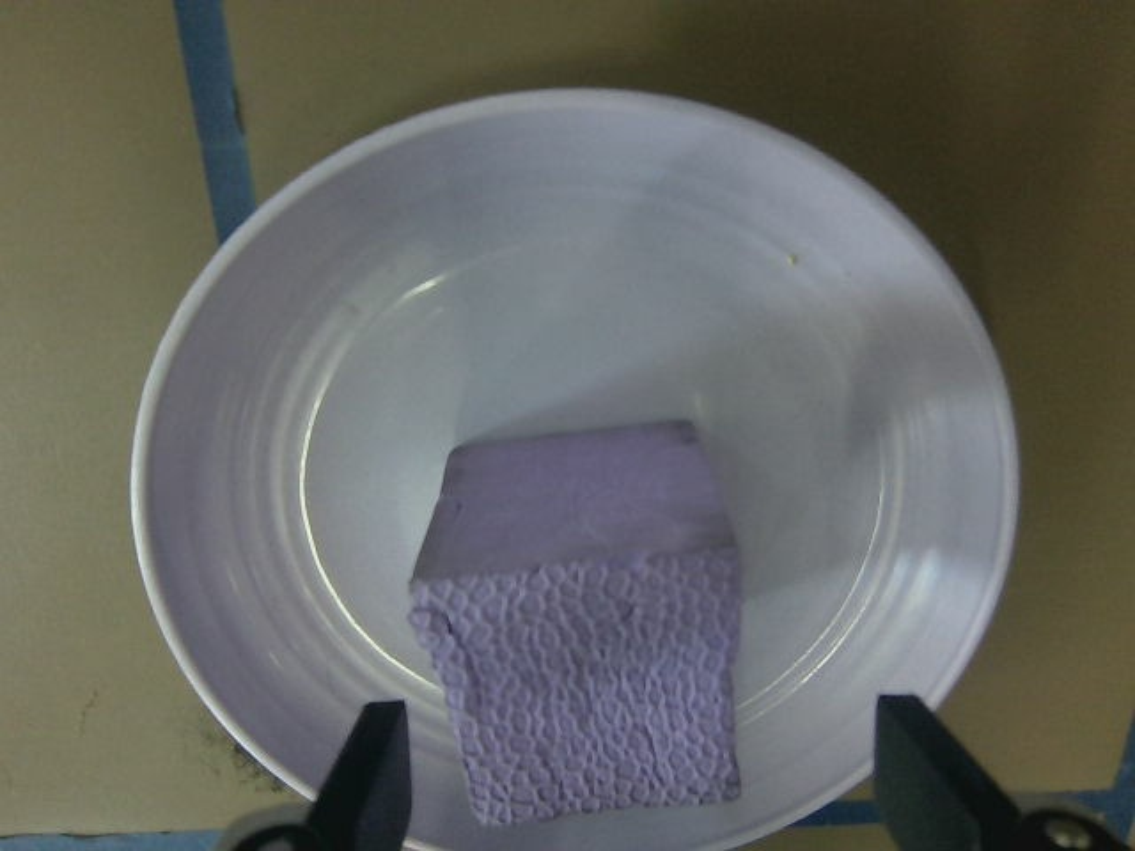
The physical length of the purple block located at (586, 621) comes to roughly 3 in.
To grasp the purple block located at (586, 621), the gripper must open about 2 in.
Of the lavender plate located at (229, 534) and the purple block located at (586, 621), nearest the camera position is the purple block.
